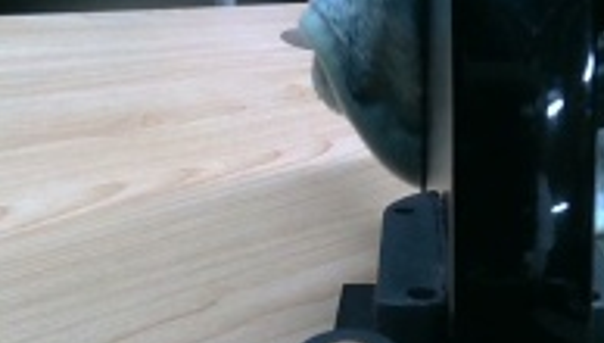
| camera depth of the point at (353, 194) (millimetres) | 343 |
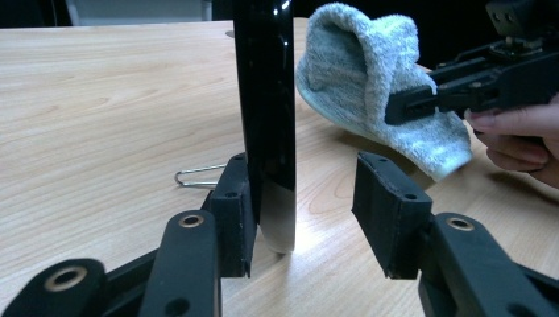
| camera depth of the point at (398, 53) (millimetres) | 217 |
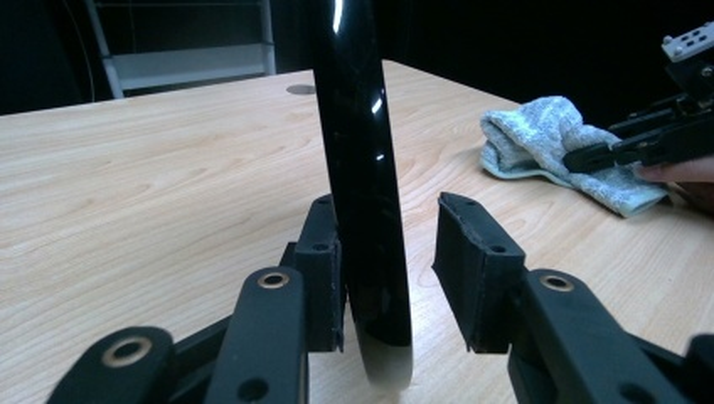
| camera depth of the point at (474, 384) (millimetres) | 188 |
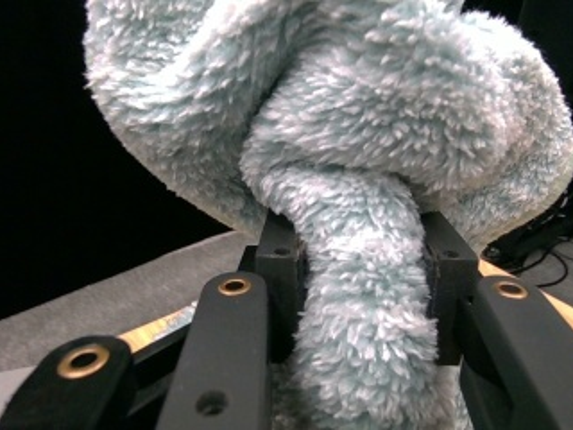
| camera depth of the point at (237, 76) (millimetres) | 77 |
